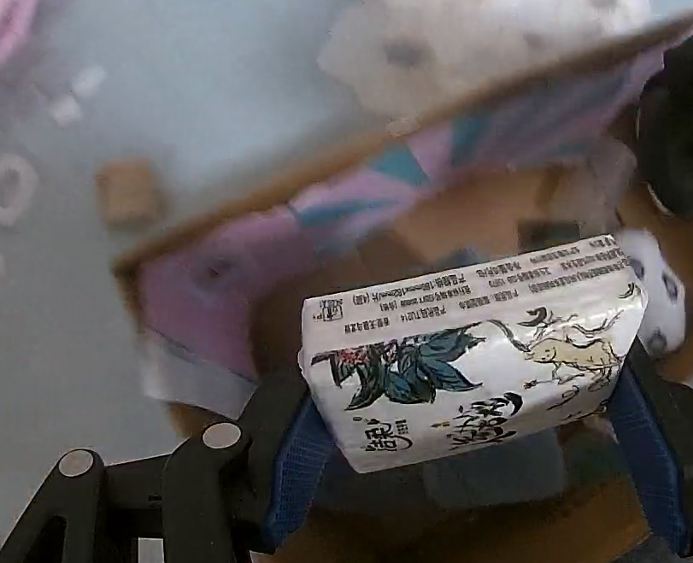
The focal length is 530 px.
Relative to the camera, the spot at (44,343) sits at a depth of 27.1 cm.
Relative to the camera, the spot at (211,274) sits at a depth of 20.8 cm.
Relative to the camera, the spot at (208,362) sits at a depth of 20.4 cm.
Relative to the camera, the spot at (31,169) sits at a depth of 28.4 cm.
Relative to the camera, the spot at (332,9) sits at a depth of 29.6 cm.
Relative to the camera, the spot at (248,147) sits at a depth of 28.5 cm.
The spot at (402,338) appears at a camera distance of 9.3 cm.
